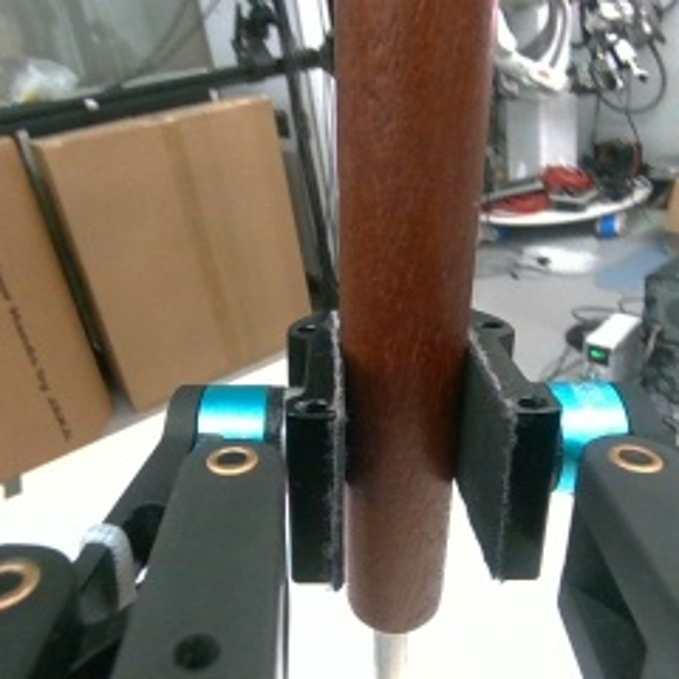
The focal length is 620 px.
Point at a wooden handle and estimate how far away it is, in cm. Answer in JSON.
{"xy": [411, 43], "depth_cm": 7.3}
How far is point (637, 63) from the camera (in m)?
2.879
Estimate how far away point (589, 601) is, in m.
0.069
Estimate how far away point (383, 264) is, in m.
0.084
